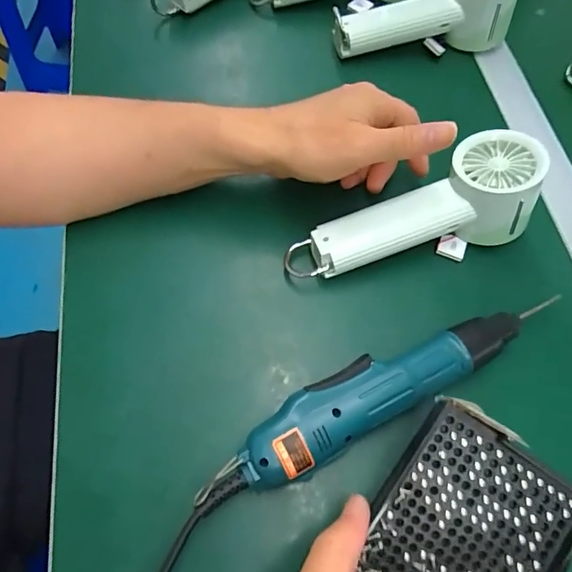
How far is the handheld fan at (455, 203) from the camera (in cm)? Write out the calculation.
Edges: (293, 277), (531, 136)
Physical size ≈ 21.0 cm
Size in pixels = √((531 - 293)² + (277 - 136)²) = 277 px
Focal length ≈ 470 px
Distance = focal length × physical size / size in pixels = 470 × 21.0 / 277 = 35.6 cm
